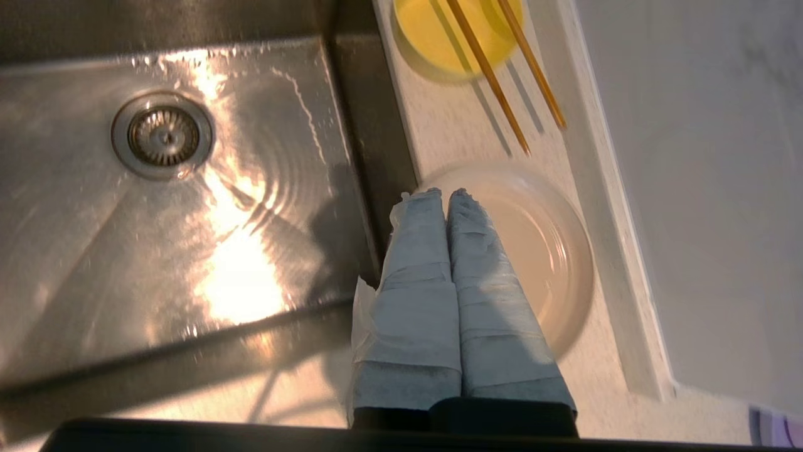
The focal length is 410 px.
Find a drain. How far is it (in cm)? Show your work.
Pixel: (163, 126)
Edges: (162, 92), (162, 179)
Apparent size = 179 − 92 = 87 px
Real size ≈ 12.0 cm
Depth = focal length × real size / apparent size = 410 × 12.0 / 87 = 56.6 cm
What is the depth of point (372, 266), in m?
0.573
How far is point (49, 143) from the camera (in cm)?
50.8
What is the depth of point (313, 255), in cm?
56.7
